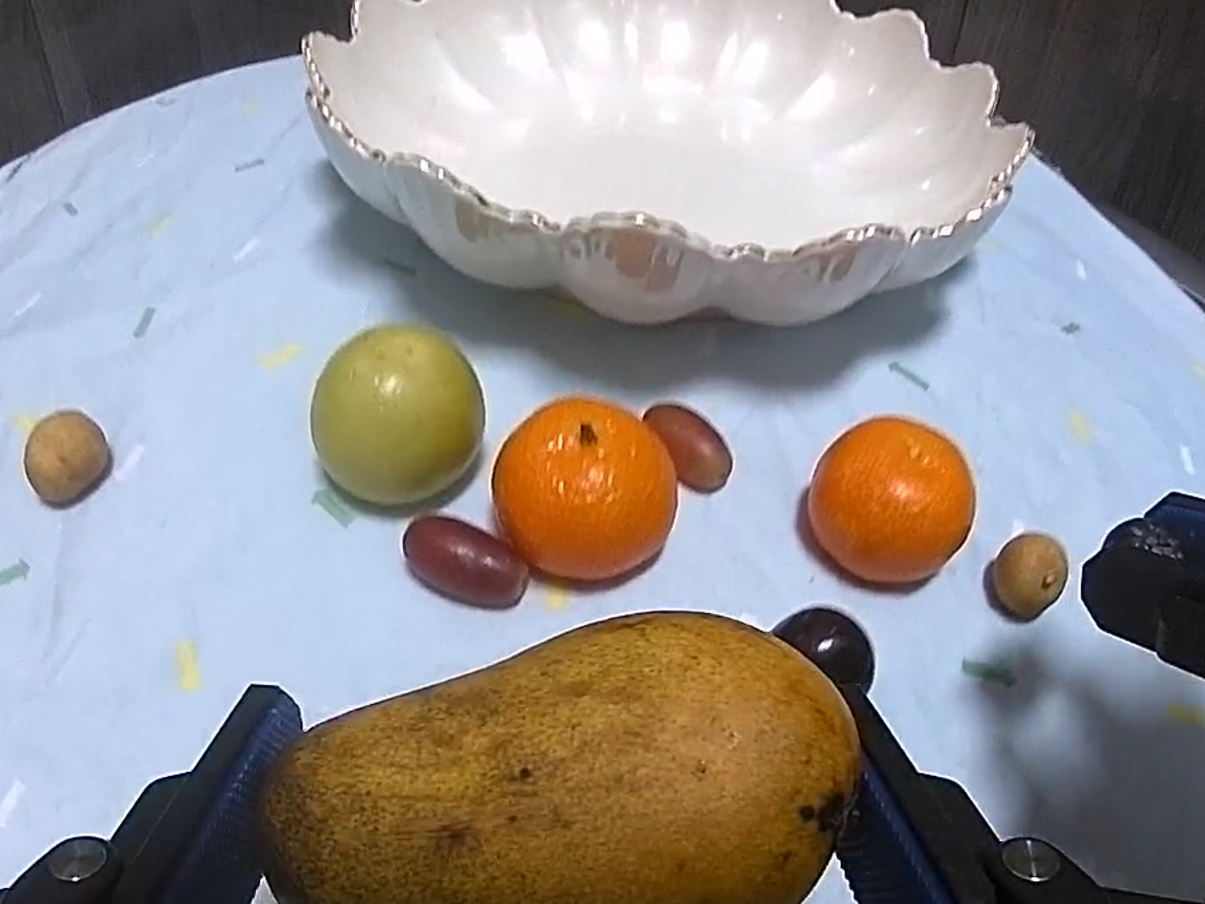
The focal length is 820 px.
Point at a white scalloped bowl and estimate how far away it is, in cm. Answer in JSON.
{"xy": [662, 142], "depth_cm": 34.7}
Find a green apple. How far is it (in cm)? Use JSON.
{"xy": [395, 407], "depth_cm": 20.0}
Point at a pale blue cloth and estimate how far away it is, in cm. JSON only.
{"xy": [164, 274], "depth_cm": 28.9}
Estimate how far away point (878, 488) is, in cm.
19.1
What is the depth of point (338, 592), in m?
0.205
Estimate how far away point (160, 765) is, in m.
0.171
